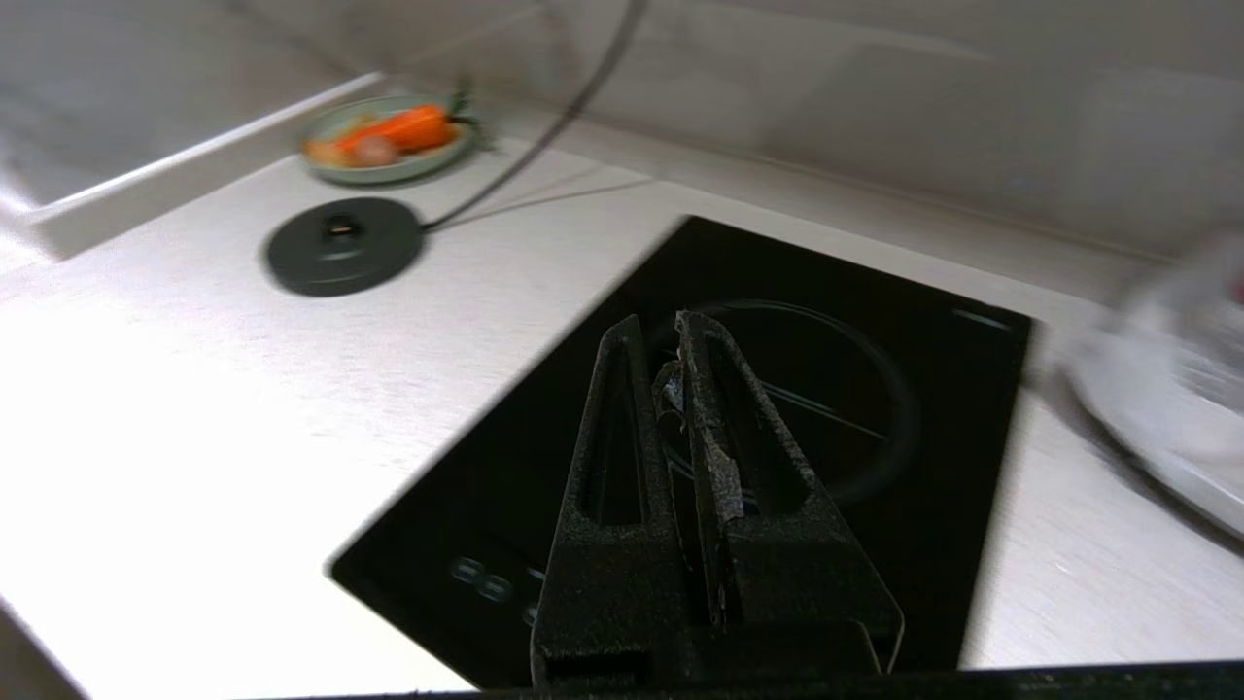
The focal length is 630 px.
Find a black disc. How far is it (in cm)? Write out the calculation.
Pixel: (347, 244)
Edge pixels: (270, 269), (421, 223)
Apparent size = sqrt((421 - 270)^2 + (269 - 223)^2) = 158 px
Physical size: about 13.2 cm
Distance from the camera = focal length * physical size / apparent size = 630 * 13.2 / 158 = 52.6 cm
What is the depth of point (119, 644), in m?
0.320
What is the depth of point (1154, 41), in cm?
42.4
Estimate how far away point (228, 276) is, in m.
0.546
